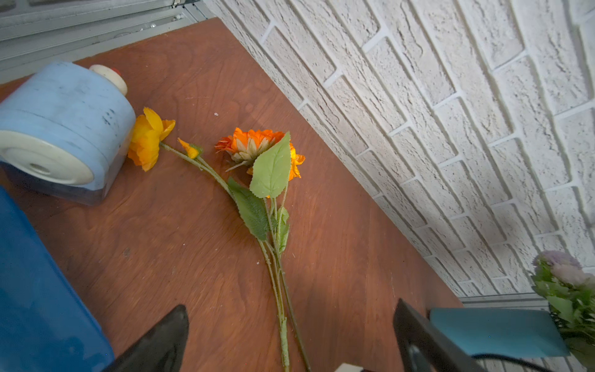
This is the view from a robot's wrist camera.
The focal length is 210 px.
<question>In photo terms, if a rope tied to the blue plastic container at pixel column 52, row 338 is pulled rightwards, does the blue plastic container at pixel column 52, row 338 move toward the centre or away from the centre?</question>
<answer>toward the centre</answer>
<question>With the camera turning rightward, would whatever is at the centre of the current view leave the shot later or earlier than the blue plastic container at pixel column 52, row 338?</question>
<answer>later</answer>
